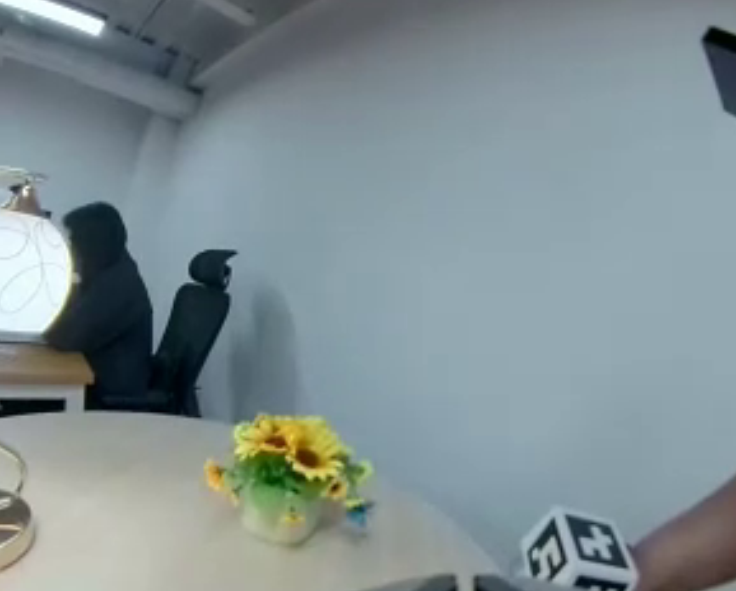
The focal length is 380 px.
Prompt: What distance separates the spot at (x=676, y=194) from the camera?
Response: The depth of the spot at (x=676, y=194) is 29.4 in.

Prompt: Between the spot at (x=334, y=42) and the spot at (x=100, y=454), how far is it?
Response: A straight line from the spot at (x=100, y=454) to the spot at (x=334, y=42) would be 77.9 in long.

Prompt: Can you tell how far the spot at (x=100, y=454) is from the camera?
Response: From the look of it, the spot at (x=100, y=454) is 23.0 in from the camera.

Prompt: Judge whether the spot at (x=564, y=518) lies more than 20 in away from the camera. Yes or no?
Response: no

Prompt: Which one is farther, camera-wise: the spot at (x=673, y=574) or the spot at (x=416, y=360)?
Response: Of the spot at (x=673, y=574) and the spot at (x=416, y=360), the one with the larger depth is the spot at (x=416, y=360).

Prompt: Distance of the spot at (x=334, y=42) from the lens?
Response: The camera sees the spot at (x=334, y=42) at a depth of 72.2 in.

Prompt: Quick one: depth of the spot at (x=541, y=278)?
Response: From the viewpoint of this photo, the spot at (x=541, y=278) is 36.5 in away.

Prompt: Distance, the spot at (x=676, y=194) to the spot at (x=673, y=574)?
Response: The Euclidean distance from the spot at (x=676, y=194) to the spot at (x=673, y=574) measures 34.3 in.

